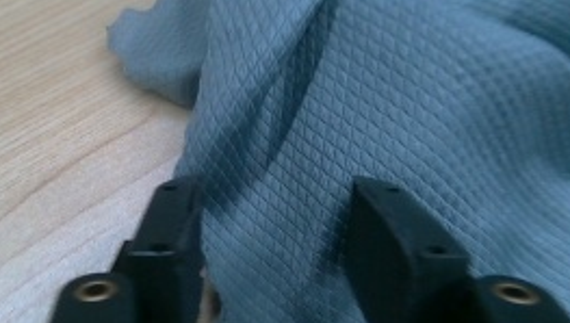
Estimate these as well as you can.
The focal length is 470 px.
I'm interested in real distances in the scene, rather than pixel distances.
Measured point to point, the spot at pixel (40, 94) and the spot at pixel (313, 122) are 9.1 cm apart.
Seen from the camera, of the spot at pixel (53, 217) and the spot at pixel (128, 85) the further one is the spot at pixel (128, 85).
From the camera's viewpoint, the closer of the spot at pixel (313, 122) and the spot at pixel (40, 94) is the spot at pixel (313, 122).
